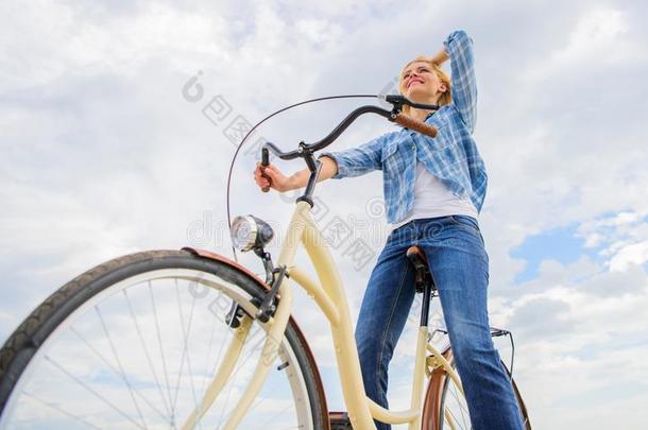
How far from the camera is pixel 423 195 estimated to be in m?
2.88

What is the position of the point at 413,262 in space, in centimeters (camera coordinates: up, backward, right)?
(-23, -279, 42)

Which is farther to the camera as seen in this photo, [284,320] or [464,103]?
[464,103]

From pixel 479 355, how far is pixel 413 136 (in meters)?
1.15

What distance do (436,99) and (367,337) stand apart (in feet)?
4.51

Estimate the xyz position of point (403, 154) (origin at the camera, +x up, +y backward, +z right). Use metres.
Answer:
(0.31, -3.05, 0.41)

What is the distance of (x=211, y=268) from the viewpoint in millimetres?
1740

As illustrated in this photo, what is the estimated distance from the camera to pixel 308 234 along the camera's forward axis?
2.14m

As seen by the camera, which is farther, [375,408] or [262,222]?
[375,408]

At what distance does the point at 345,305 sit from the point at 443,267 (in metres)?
0.63

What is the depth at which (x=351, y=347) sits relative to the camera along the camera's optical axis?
224 cm

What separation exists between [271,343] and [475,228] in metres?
1.35

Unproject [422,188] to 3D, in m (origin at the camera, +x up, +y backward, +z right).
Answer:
(0.13, -2.90, 0.48)

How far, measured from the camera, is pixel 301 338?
1.96 m

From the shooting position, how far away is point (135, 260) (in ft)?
5.13

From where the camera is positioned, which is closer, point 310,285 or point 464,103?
point 310,285

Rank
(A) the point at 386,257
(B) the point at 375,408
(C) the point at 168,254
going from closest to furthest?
(C) the point at 168,254 → (B) the point at 375,408 → (A) the point at 386,257

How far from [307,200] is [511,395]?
1329mm

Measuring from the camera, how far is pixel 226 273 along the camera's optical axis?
178 cm

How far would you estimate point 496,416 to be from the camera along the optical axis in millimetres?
2549

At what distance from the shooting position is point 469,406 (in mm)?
2600

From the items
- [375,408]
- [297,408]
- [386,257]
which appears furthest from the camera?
[386,257]

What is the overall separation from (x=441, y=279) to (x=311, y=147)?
935 millimetres
